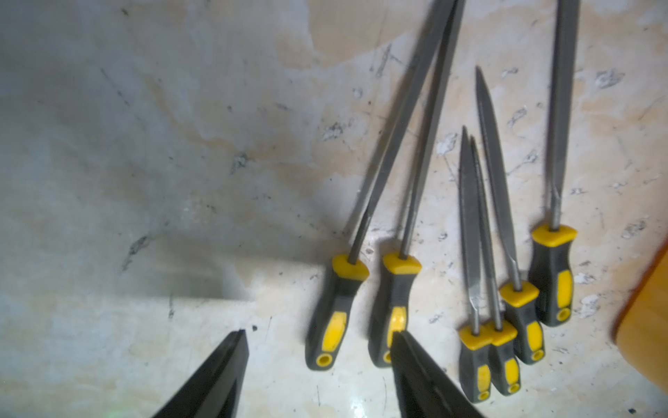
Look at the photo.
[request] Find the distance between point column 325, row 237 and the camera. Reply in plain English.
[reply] 10.8 cm, roughly.
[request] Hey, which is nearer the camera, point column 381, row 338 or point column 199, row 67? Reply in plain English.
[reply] Point column 199, row 67 is closer to the camera.
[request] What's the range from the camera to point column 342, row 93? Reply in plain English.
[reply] It's roughly 8.7 cm from the lens.
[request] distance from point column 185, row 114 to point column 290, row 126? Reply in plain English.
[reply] Around 3.6 cm.
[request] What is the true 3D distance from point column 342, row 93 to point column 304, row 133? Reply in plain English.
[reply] Best guess: 2.0 cm.
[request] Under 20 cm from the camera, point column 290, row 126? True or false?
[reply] True
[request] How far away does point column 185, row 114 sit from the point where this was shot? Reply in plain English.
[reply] It's about 8.2 cm away.
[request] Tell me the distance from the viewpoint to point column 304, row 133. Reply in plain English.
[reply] Its depth is about 9.0 cm.
